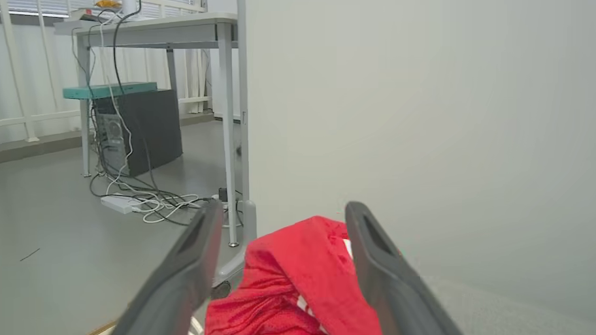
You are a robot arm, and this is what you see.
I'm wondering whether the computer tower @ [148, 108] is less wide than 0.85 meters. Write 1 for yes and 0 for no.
1
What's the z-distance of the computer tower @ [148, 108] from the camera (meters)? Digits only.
1.79
